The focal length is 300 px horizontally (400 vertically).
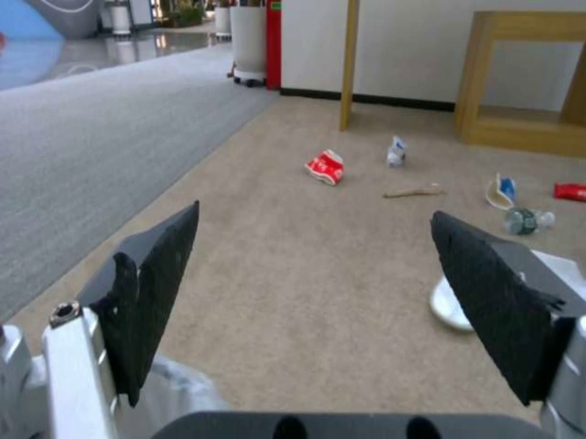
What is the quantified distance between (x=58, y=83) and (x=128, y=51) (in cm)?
207.7

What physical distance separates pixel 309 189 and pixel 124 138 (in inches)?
42.83

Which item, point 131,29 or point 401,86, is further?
point 131,29

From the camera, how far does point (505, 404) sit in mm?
530

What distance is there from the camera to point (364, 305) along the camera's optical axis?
2.320 feet

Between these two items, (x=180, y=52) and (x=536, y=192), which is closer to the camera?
(x=536, y=192)

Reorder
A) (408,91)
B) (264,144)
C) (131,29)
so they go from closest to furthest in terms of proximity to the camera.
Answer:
(264,144)
(408,91)
(131,29)

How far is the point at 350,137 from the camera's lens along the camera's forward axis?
160.3cm

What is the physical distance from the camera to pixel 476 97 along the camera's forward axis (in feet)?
4.92

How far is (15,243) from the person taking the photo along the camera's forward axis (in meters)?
0.88

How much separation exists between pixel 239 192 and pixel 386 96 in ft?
4.83

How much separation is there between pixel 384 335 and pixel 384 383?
0.10 metres

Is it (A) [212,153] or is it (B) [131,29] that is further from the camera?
(B) [131,29]

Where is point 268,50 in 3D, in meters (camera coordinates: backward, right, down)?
(-2.407, -0.189, -1.037)

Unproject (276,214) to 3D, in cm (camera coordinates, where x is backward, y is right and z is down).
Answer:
(-100.9, -5.4, -1.5)

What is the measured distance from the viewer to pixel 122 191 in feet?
3.73

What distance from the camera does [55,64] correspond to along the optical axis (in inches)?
136.99

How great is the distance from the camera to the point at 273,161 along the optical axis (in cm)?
134.7

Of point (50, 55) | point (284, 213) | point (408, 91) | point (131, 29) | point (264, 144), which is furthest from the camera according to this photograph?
point (131, 29)

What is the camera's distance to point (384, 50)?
2065 millimetres

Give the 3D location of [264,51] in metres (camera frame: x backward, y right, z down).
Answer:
(-2.509, -0.233, -1.073)

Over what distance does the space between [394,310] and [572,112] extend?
167.1cm

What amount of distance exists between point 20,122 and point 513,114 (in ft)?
9.44
